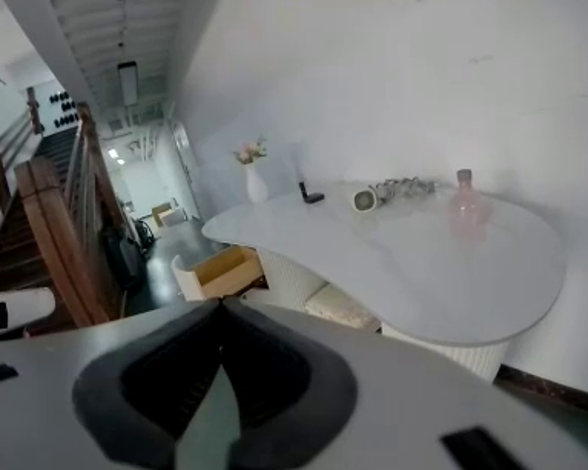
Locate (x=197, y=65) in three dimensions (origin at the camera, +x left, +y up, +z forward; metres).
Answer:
(0.802, 1.519, 1.594)

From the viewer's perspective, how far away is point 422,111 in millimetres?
645

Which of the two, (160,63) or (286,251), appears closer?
(286,251)

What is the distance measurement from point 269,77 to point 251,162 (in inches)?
19.42

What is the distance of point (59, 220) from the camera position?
2.143 ft

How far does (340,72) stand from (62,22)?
2.155m

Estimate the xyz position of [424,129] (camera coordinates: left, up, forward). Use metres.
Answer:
(-0.424, 0.302, 0.673)

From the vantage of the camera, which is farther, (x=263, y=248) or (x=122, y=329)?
(x=263, y=248)

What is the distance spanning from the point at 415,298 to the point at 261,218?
64.2 cm

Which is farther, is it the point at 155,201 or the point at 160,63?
the point at 155,201

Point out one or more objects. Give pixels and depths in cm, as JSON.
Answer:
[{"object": "hair dryer", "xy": [366, 198], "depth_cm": 65.4}]

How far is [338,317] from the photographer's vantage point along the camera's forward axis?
0.805 meters

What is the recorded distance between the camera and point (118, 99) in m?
2.481

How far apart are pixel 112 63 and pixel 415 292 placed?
3.188 metres

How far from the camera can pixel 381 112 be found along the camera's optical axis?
0.750 metres

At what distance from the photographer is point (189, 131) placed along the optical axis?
100.89 inches

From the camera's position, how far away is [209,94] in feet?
5.454

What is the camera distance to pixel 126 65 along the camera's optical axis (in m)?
1.414
